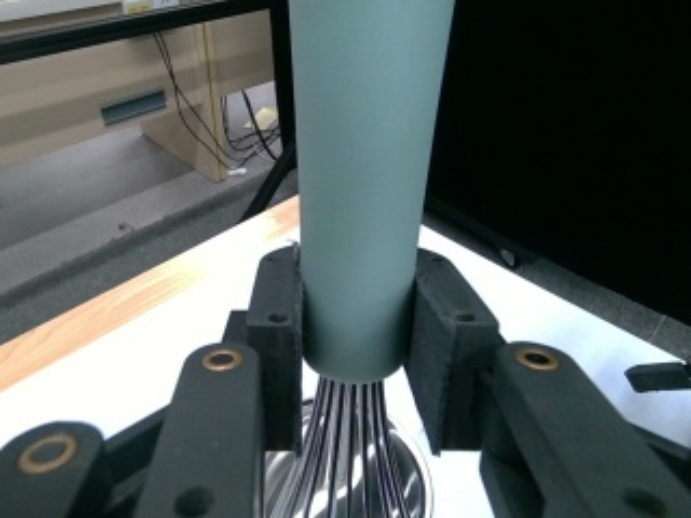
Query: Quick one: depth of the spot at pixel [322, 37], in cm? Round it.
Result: 7cm from the camera.
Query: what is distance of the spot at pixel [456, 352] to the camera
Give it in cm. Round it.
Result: Its depth is about 8cm.
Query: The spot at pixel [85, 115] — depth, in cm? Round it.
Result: It's roughly 129cm from the lens.
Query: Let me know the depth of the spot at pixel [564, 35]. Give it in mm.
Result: Maybe 827mm.
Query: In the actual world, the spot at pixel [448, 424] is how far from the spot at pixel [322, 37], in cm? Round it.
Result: Approximately 7cm.
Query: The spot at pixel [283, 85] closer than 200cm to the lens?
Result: yes
